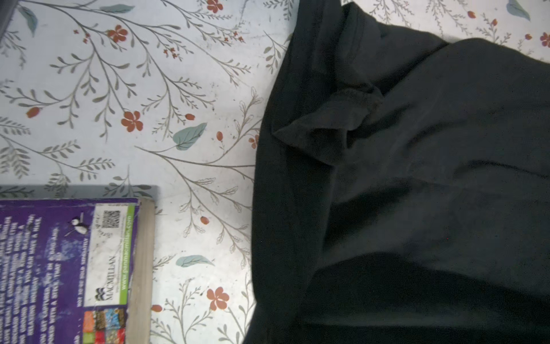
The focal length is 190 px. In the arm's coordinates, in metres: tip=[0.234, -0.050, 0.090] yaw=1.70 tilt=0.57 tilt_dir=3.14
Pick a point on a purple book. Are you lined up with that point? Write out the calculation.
Purple book: at (75, 268)
Where the gripper would land: (265, 241)
Gap right in the picture ≈ -0.137 m
Gap up in the picture ≈ -0.008 m
Picture right, in the arm's axes = (cos(yaw), sin(yaw)) = (cos(1.70), sin(1.70)) = (-0.129, 0.992)
Picture up, in the arm's axes = (-sin(yaw), cos(yaw)) = (-0.992, -0.129)
Move = gap right * picture right + gap up * picture up = -0.137 * (-0.129, 0.992) + (-0.008) * (-0.992, -0.129) = (0.026, -0.135) m
Goal = tip + move = (0.234, -0.050) + (0.026, -0.135) = (0.260, -0.185) m
Length of the move = sqrt(0.026^2 + (-0.135)^2) = 0.137 m
Lined up (within 0.02 m)? 0.137 >= 0.02, so no
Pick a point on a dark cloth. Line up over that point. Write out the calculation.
Dark cloth: at (401, 208)
Where the gripper would land: (265, 241)
Gap right in the picture ≈ 0.128 m
Gap up in the picture ≈ 0.027 m
Picture right, in the arm's axes = (cos(yaw), sin(yaw)) = (cos(1.70), sin(1.70)) = (-0.129, 0.992)
Picture up, in the arm's axes = (-sin(yaw), cos(yaw)) = (-0.992, -0.129)
Move = gap right * picture right + gap up * picture up = 0.128 * (-0.129, 0.992) + 0.027 * (-0.992, -0.129) = (-0.043, 0.123) m
Goal = tip + move = (0.234, -0.050) + (-0.043, 0.123) = (0.191, 0.073) m
Length of the move = sqrt((-0.043)^2 + 0.123^2) = 0.130 m
Lined up already (within 0.02 m)? 0.130 >= 0.02, so no
